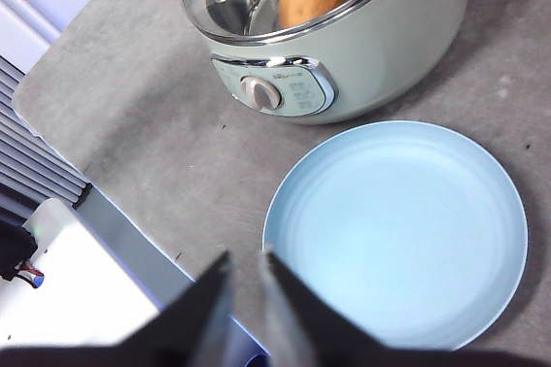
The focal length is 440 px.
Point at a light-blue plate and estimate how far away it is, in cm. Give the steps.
Pixel: (398, 219)
Edge pixels: (304, 157), (511, 299)
Size in pixels = sqrt((511 - 304)^2 + (299 - 157)^2) = 251 px
Actual size: about 19.7 cm
Distance = focal length * actual size / size in pixels = 440 * 19.7 / 251 = 34.5 cm
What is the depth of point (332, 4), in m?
0.390
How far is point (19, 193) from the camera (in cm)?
158.5
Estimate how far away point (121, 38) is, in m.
0.707
